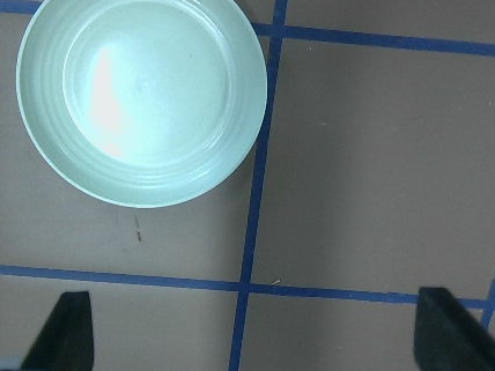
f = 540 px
Q: Which direction along each gripper axis, and how far, to get the fingertips on the plate seen at (141,69) in centimetres?
A: 7.8 left; 5.9 up; 30.2 forward
